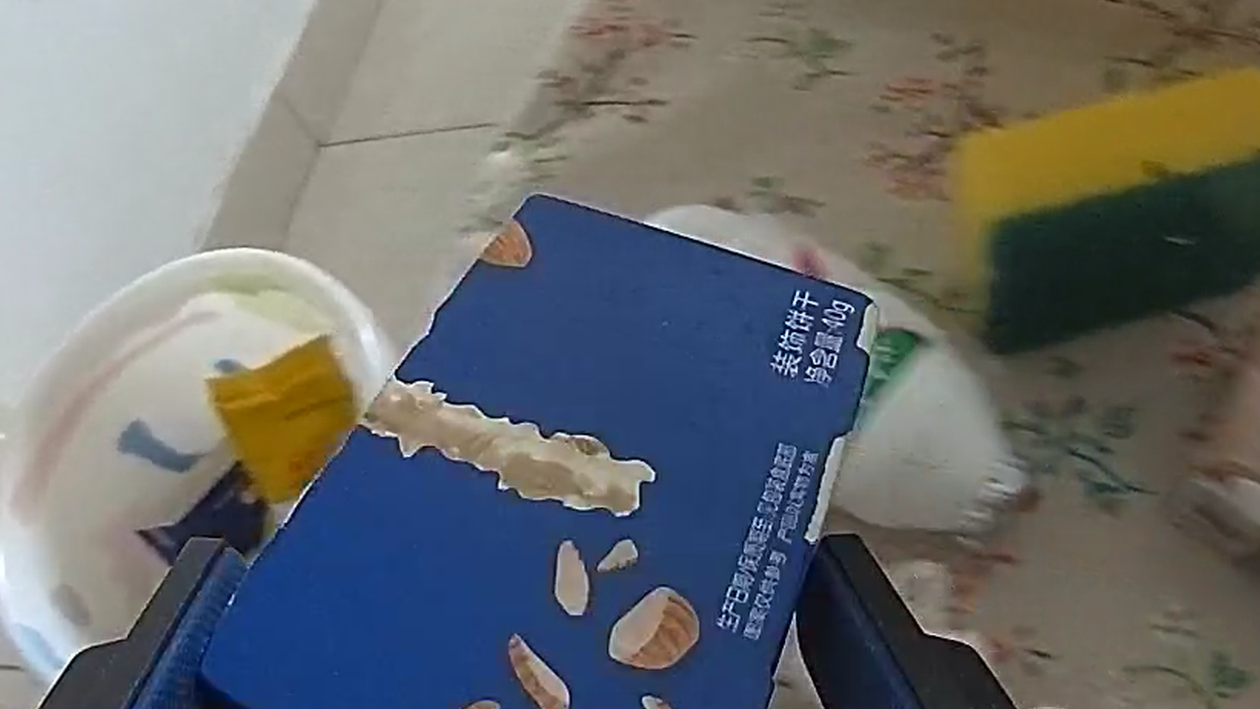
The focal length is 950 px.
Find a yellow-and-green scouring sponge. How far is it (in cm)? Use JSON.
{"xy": [1105, 214], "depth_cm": 17.1}
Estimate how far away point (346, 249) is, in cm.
80.2
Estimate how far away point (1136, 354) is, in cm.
20.5
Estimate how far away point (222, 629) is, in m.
0.095
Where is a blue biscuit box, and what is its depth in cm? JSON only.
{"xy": [517, 617], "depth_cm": 9.6}
